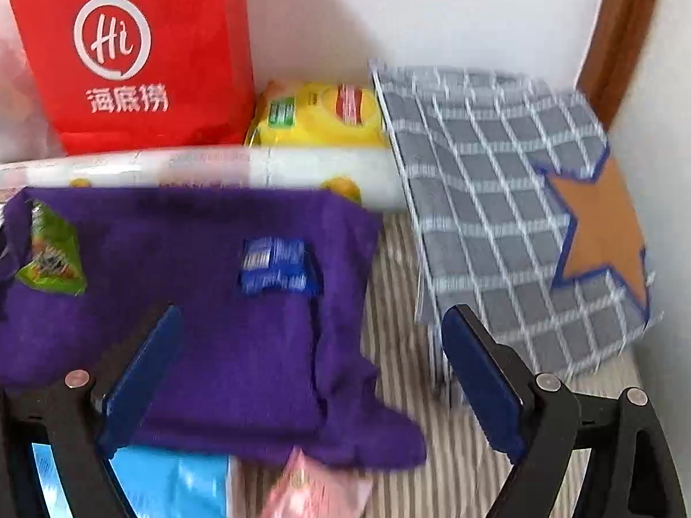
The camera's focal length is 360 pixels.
If this photo were rotated 180 degrees, which would then sit nearer the bottom edge, the dark blue snack packet at (273, 261) or the pink packet at (311, 498)?
=> the dark blue snack packet
Subtracting the camera distance of the pink packet at (311, 498) from that of the dark blue snack packet at (273, 261), is the result positive or negative?
=> positive
